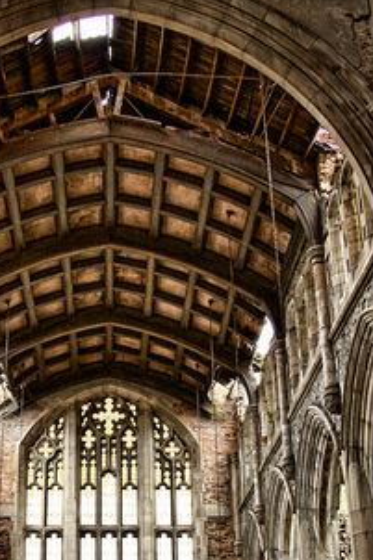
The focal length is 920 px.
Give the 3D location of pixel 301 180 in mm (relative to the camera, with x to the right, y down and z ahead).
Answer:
(2124, -1822, 17698)

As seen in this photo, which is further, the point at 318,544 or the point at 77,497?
the point at 77,497

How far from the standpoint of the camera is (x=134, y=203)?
21068 millimetres

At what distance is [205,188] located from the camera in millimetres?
19567

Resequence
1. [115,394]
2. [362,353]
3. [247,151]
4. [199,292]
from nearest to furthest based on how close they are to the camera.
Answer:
[362,353]
[247,151]
[199,292]
[115,394]

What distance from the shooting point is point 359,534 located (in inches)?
553

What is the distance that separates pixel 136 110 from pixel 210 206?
9.28 ft

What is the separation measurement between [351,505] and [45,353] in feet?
44.7

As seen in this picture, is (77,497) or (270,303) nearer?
(270,303)

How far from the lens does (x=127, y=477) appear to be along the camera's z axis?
26.9 meters

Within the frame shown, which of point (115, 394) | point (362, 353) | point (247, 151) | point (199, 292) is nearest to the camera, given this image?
point (362, 353)

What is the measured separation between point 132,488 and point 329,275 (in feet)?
40.0

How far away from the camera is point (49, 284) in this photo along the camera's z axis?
77.4 feet

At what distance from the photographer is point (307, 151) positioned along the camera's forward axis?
17.6 metres

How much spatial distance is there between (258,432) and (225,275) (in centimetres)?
459

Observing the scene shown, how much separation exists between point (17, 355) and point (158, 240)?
248 inches

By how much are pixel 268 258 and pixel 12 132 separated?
647cm

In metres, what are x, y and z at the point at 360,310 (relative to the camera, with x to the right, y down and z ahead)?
(2.77, 0.51, 15.00)

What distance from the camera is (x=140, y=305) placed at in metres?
25.3

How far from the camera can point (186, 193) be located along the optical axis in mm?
20285

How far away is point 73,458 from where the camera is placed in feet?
88.1

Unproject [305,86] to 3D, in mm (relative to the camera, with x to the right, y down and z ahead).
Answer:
(1491, -2445, 12203)

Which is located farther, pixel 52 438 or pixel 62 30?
pixel 52 438
